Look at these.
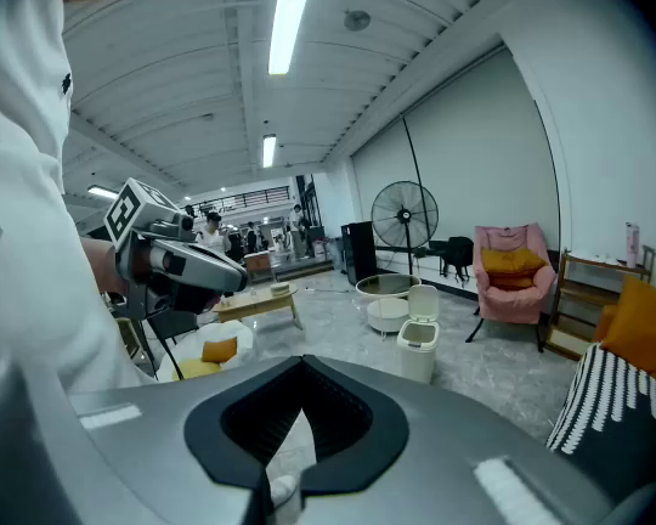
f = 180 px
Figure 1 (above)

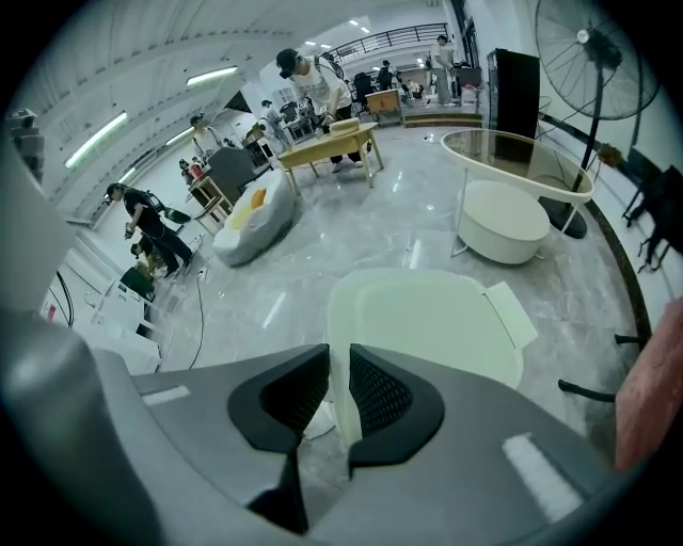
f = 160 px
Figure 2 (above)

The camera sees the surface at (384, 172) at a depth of 1.39 meters.
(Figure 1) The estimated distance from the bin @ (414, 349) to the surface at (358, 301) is 1.62 meters.
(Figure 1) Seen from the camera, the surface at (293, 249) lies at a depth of 5.48 meters.
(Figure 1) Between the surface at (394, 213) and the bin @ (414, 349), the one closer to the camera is the bin @ (414, 349).
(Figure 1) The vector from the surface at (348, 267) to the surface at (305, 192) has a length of 3.78 meters.
